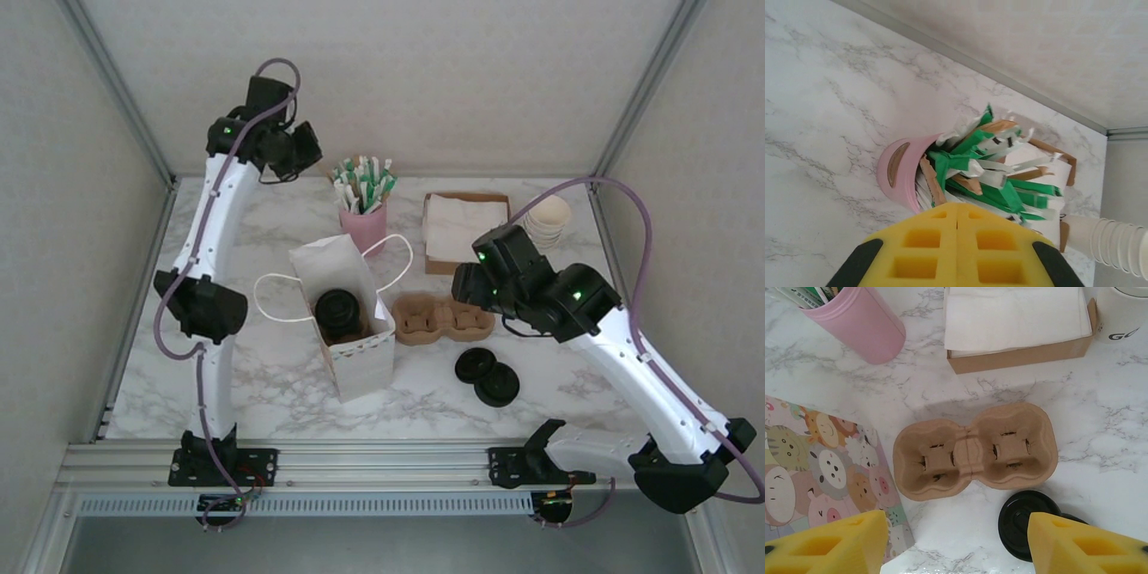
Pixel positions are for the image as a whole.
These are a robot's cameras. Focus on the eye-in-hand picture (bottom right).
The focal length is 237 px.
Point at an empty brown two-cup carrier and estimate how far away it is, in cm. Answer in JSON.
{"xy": [975, 451], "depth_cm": 30.1}
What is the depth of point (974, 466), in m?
0.305
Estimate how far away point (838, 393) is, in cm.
47.0
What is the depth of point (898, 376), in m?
0.441
